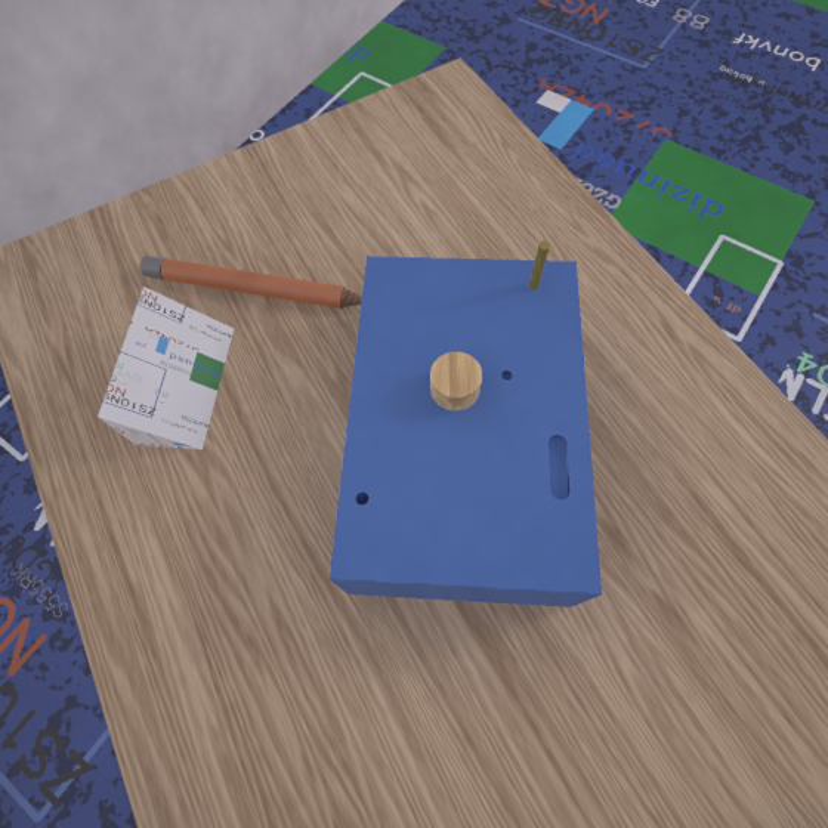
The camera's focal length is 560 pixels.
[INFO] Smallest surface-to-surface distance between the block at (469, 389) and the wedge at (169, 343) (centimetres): 9
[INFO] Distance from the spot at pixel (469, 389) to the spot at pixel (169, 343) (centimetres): 18
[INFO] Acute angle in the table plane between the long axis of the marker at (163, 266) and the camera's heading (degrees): 74
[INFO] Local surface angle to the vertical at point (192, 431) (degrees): 45
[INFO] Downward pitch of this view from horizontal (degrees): 66
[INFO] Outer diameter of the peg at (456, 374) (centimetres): 2
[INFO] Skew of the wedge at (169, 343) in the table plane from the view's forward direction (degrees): 9
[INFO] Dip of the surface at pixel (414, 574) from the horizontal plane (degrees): 1
